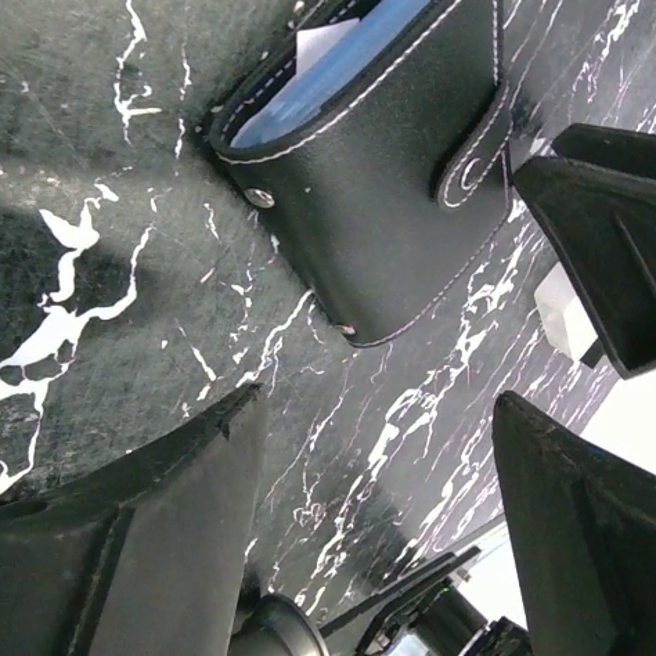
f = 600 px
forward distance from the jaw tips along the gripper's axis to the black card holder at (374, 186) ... 4 centimeters
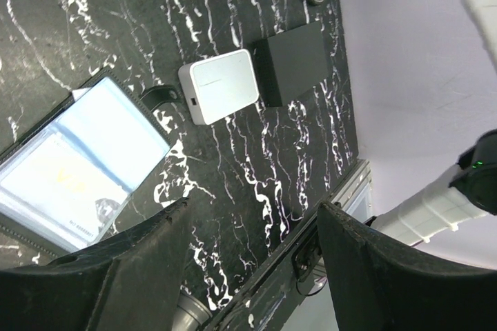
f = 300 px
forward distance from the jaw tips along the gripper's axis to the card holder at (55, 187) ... 6 centimeters
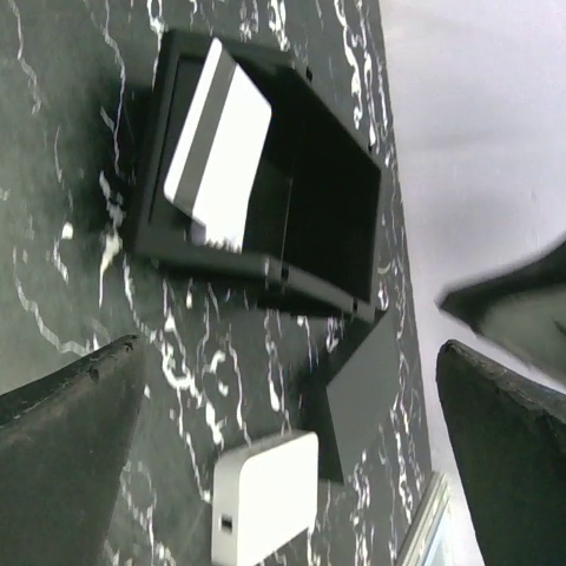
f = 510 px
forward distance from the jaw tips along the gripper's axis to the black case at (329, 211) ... 20 centimeters
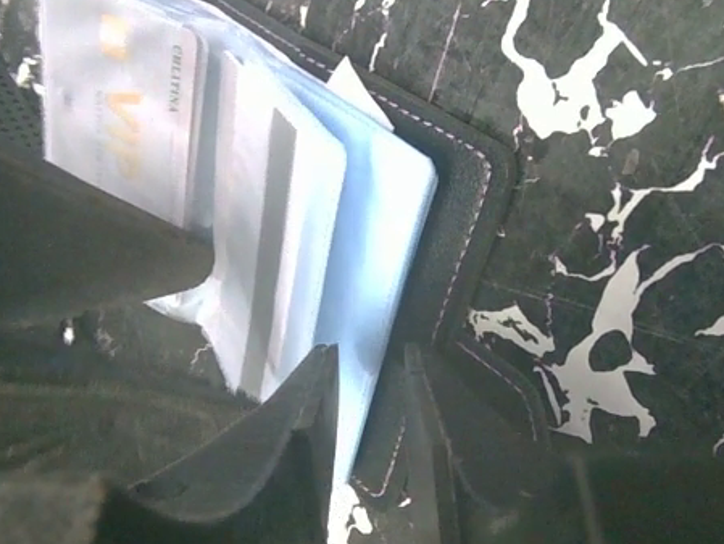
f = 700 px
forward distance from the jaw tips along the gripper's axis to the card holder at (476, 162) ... 2 centimeters
